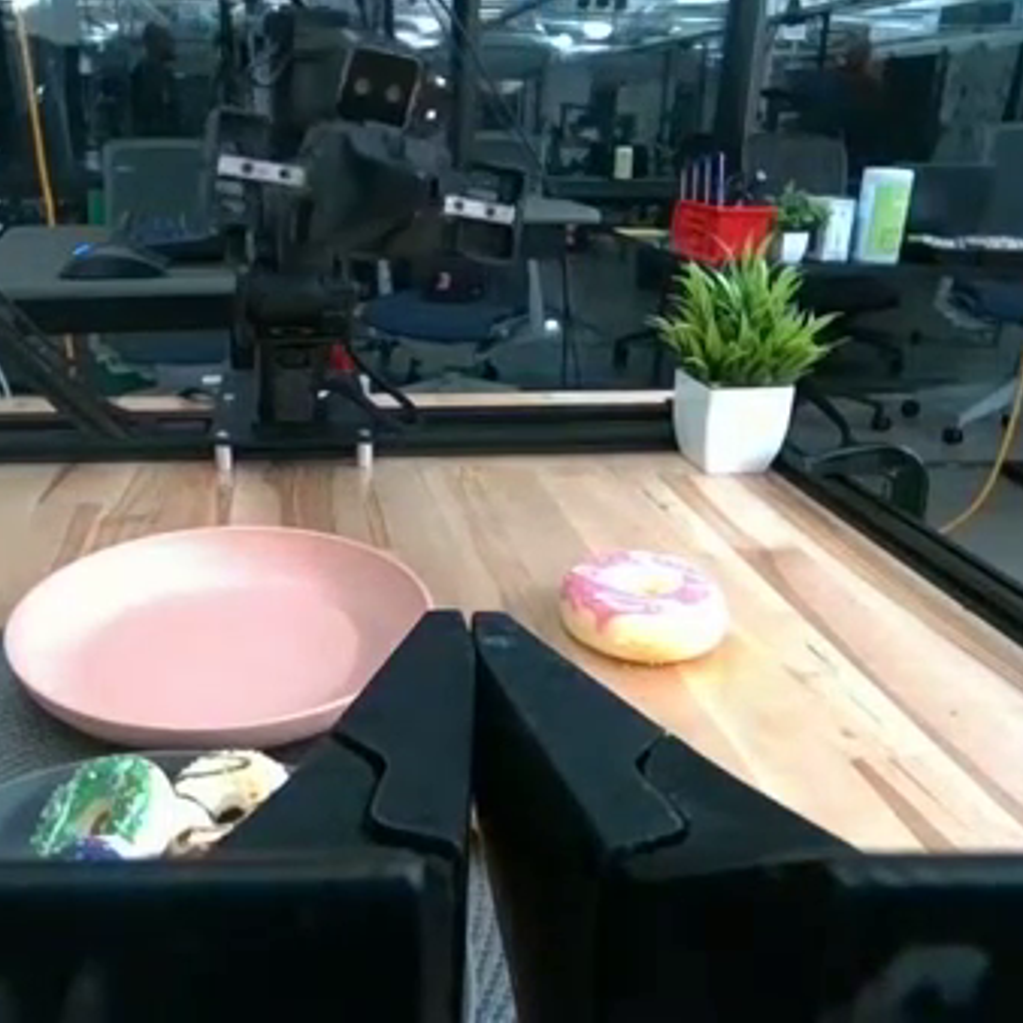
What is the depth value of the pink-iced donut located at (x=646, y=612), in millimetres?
approximately 477 millimetres
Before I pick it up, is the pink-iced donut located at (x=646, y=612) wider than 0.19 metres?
no
